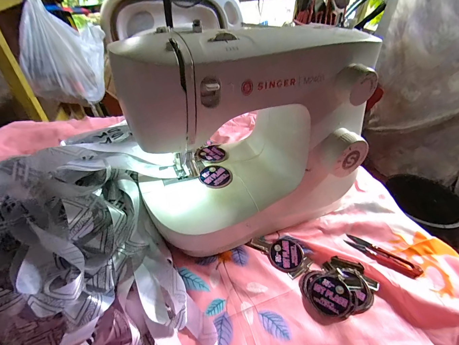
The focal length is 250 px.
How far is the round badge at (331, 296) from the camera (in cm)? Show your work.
Endpoints: (308, 296), (353, 296)
Actual size ≈ 5.8 cm
Size in pixels = 353 - 308 = 45 px
Depth = focal length * actual size / size in pixels = 250 * 5.8 / 45 = 32.2 cm
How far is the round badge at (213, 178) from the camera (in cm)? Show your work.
Endpoints: (198, 177), (232, 177)
Actual size ≈ 5.2 cm
Size in pixels = 232 - 198 = 34 px
Depth = focal length * actual size / size in pixels = 250 * 5.2 / 34 = 38.2 cm
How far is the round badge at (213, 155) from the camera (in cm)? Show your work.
Endpoints: (198, 158), (225, 151)
Actual size ≈ 4.9 cm
Size in pixels = sqrt((225 - 198)^2 + (158 - 151)^2) = 28 px
Depth = focal length * actual size / size in pixels = 250 * 4.9 / 28 = 43.8 cm
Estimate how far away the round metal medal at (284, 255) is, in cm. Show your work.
Endpoints: (267, 256), (305, 256)
Actual size ≈ 5.6 cm
Size in pixels = 305 - 267 = 38 px
Depth = focal length * actual size / size in pixels = 250 * 5.6 / 38 = 36.8 cm
